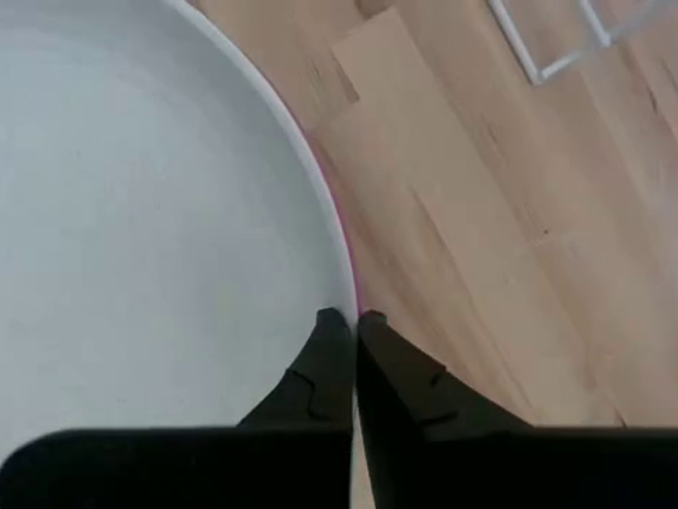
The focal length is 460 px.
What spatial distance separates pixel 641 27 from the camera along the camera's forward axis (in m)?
0.289

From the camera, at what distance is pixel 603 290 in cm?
27.9

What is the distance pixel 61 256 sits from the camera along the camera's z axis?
134 mm

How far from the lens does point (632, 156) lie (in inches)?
11.29

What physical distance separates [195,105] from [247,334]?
6.6 cm

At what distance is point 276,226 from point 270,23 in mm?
135

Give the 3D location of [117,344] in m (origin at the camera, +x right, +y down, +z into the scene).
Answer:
(-0.069, 0.028, 0.137)

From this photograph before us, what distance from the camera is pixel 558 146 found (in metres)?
0.268

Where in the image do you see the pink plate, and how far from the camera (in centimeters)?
(69, 212), 13.1 centimeters

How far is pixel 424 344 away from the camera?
23.9cm

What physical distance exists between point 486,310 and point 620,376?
105 mm

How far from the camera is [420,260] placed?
0.239 meters

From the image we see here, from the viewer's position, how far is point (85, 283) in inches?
5.33

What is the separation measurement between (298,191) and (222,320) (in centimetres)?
4.5

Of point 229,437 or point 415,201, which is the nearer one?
point 229,437

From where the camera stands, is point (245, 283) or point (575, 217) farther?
point (575, 217)

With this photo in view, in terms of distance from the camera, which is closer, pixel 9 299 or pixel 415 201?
pixel 9 299

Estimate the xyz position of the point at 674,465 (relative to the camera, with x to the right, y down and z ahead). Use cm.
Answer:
(2.6, 1.6, 3.7)
